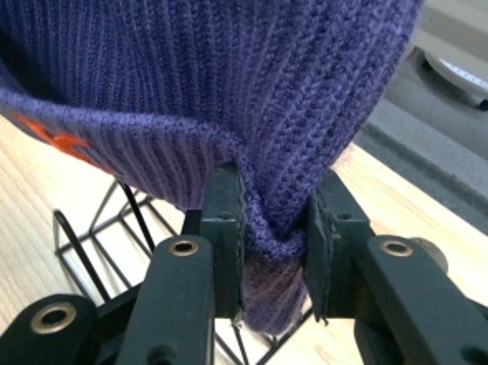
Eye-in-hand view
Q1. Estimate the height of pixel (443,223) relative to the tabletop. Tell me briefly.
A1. Its height is 0 millimetres.

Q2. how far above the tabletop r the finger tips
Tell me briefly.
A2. The tips are 229 millimetres up.

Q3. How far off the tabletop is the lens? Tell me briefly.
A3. The camera is at 316 millimetres.

